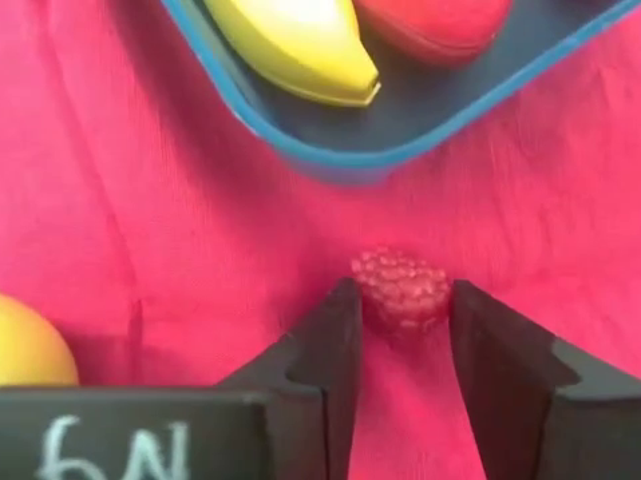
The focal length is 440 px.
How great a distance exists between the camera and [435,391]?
117mm

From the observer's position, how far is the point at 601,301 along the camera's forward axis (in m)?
0.12

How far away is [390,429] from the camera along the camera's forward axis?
117mm

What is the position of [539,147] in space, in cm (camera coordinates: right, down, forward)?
(6.3, -2.7, 11.8)

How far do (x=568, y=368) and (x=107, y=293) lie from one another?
111 mm

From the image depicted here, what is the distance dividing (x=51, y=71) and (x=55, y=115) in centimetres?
1.2

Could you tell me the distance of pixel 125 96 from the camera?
0.12m

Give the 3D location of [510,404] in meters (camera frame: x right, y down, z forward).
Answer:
(0.031, 0.027, 0.068)

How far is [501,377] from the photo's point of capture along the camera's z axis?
71mm

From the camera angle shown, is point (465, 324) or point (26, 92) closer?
point (465, 324)

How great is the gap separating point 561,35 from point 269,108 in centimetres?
8.7

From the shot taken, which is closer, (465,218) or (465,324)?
(465,324)

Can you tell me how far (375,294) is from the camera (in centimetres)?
11.4

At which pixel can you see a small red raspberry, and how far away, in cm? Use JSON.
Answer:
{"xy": [400, 289], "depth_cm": 11.2}

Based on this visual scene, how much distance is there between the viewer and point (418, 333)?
0.11 meters

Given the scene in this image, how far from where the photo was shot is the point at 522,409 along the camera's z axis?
6.4cm

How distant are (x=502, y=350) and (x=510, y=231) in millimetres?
56
